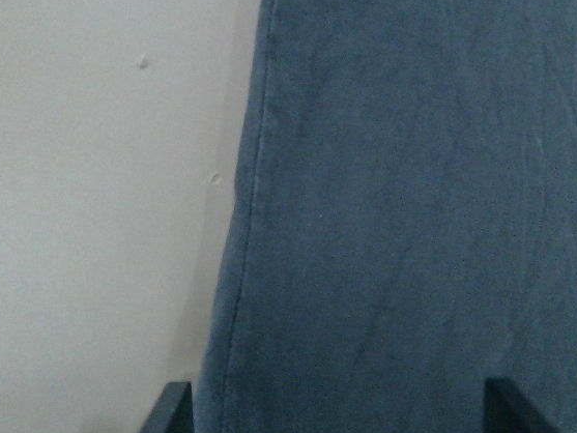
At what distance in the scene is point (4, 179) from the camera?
14.7cm

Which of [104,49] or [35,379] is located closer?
[35,379]

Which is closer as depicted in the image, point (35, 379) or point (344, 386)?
point (35, 379)

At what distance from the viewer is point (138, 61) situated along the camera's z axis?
167mm

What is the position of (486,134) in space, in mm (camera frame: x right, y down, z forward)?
(86, -36, 206)

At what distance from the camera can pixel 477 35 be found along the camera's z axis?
215 mm

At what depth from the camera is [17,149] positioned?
0.490 feet

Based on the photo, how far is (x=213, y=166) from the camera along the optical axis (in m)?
0.170

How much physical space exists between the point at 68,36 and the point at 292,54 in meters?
0.077

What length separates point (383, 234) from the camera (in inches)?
7.09

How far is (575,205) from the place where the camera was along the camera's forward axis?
8.58 inches

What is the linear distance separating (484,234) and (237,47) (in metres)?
0.123

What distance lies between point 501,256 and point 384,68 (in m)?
0.091

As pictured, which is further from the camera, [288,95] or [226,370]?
[288,95]

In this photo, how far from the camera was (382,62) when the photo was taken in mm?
195

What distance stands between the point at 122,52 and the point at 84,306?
86mm

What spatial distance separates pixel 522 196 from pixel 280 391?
13.3cm

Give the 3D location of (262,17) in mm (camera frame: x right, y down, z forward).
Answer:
(-10, -75, 181)

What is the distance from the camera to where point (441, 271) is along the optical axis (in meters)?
0.186

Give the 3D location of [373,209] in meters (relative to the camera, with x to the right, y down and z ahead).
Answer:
(0.032, -0.003, 0.181)

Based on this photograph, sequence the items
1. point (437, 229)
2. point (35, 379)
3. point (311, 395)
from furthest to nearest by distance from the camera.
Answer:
point (437, 229) → point (311, 395) → point (35, 379)

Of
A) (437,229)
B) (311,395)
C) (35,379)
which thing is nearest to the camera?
(35,379)

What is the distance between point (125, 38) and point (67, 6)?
0.020 metres
